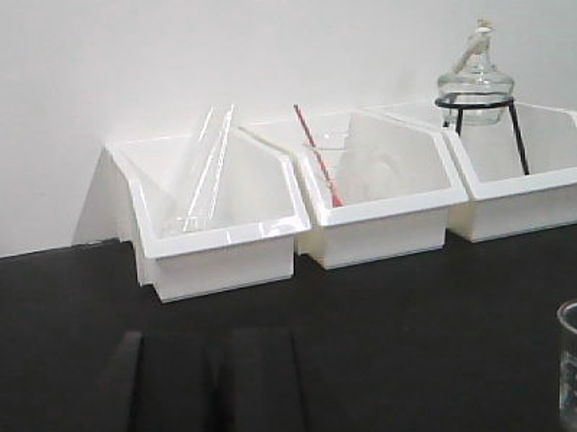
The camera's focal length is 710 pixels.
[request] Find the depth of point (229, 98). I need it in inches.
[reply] Roughly 32.3 inches
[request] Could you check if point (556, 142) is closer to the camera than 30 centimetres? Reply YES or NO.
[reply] NO
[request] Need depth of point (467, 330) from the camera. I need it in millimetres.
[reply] Roughly 563 millimetres
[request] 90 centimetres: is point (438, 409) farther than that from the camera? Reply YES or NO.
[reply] NO
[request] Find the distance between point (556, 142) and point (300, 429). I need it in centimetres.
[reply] Roughly 75.5 centimetres
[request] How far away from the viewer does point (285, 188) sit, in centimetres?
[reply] Roughly 66.0 centimetres
